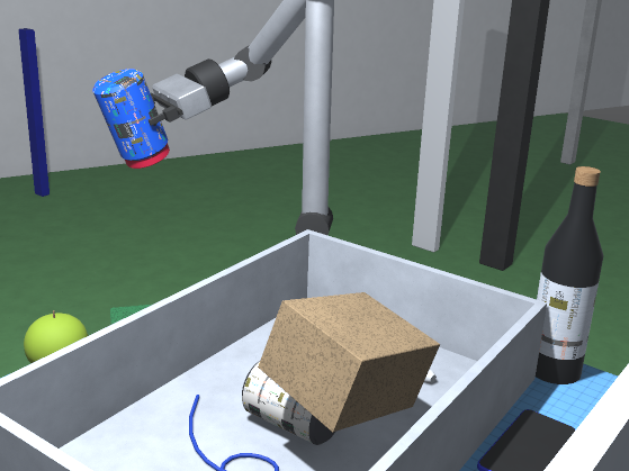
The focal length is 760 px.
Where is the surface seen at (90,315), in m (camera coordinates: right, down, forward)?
(-0.708, 0.252, 2.431)

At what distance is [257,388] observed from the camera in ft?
3.038

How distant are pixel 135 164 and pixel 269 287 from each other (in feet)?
1.011

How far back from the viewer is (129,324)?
0.941m

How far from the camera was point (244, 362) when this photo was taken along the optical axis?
1.082m

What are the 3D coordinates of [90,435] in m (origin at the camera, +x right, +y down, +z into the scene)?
(-0.267, 0.239, 0.922)

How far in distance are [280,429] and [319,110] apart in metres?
0.495

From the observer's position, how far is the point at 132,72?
1.210 metres

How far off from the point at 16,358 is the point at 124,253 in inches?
29.63

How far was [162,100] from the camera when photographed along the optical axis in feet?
4.160

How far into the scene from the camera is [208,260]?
2846mm

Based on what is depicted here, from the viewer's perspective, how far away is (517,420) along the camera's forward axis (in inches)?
38.14

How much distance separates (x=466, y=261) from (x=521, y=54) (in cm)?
80.7

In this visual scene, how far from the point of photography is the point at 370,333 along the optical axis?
2.704ft

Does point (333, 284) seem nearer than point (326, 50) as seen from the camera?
No

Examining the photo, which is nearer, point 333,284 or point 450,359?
point 450,359
